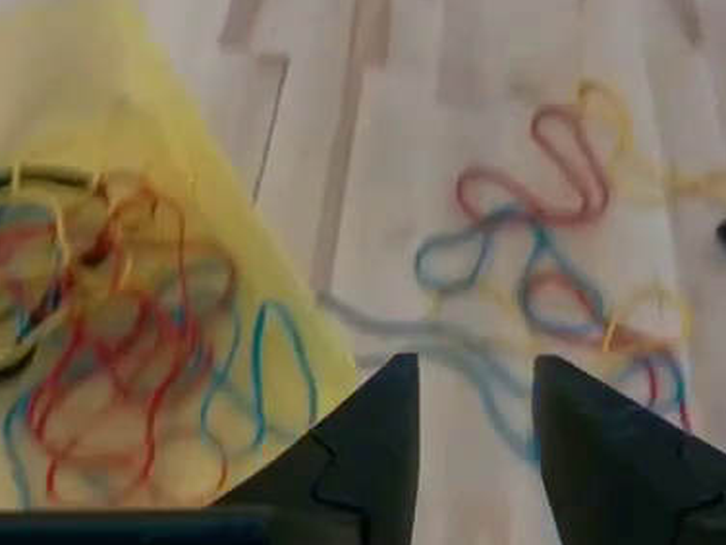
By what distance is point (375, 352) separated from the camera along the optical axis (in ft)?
0.942

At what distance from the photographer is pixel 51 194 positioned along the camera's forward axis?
0.293 meters

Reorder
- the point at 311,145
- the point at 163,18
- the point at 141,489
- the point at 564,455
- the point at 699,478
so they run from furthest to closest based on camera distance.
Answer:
1. the point at 163,18
2. the point at 311,145
3. the point at 141,489
4. the point at 564,455
5. the point at 699,478

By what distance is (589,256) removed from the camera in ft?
1.036

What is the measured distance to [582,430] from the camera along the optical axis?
78 millimetres

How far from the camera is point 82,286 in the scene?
0.273 meters

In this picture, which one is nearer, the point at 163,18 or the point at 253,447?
the point at 253,447

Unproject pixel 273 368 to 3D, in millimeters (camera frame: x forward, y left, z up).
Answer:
(278, 38, -42)

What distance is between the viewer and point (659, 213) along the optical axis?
331 millimetres

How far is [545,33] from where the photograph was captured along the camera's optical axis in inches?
15.47

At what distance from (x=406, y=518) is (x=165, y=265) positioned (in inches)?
9.25

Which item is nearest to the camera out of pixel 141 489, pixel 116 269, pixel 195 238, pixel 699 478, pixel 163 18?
pixel 699 478

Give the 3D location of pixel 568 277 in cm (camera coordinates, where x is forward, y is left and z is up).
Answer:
(31.0, -10.5, -0.2)

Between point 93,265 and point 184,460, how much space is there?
0.093m

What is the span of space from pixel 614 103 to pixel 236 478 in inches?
11.70

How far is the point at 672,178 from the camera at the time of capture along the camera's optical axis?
13.50 inches

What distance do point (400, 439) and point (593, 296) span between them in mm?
254

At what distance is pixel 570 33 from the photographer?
1.294 ft

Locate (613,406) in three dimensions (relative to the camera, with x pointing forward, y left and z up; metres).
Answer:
(0.081, -0.033, -0.018)

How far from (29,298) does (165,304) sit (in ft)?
0.172

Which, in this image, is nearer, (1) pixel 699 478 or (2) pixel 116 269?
(1) pixel 699 478

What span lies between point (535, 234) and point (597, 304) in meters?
0.048

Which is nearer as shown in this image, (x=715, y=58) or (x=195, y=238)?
(x=195, y=238)
